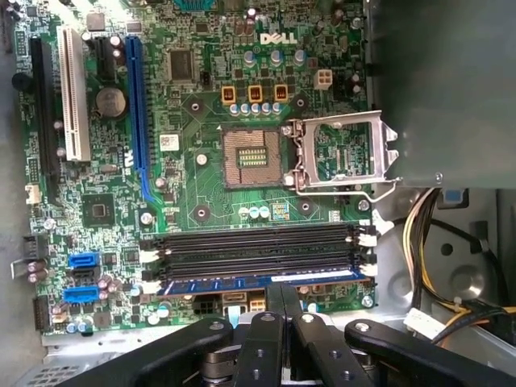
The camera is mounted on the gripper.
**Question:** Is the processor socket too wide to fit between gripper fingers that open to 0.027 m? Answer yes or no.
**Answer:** yes

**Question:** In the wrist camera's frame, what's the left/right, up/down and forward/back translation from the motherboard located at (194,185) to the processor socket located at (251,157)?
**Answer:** 0.041 m right; 0.020 m up; 0.000 m forward

